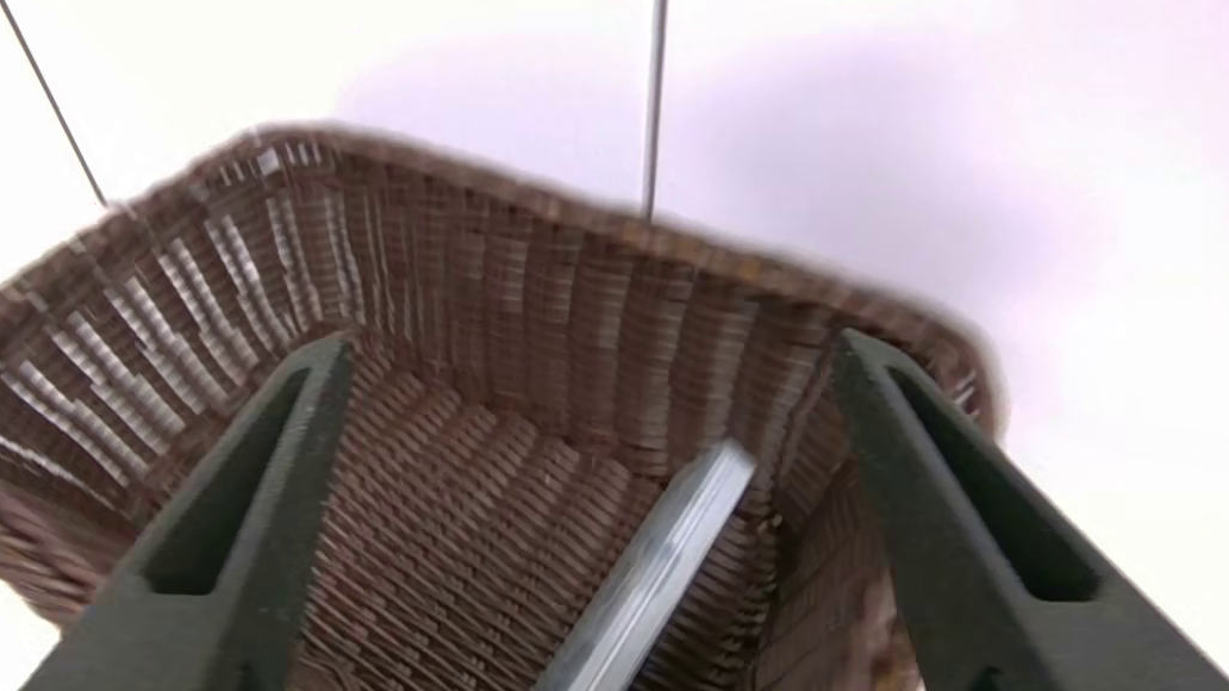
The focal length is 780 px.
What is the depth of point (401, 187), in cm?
31.3
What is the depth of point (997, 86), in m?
0.182
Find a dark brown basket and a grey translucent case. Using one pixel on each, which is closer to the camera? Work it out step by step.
Dark brown basket: pixel (468, 266), depth ≈ 31.4 cm
Grey translucent case: pixel (628, 624), depth ≈ 23.3 cm
Depths: 23.3 < 31.4
Closer to the camera: grey translucent case
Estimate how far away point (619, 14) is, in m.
0.228
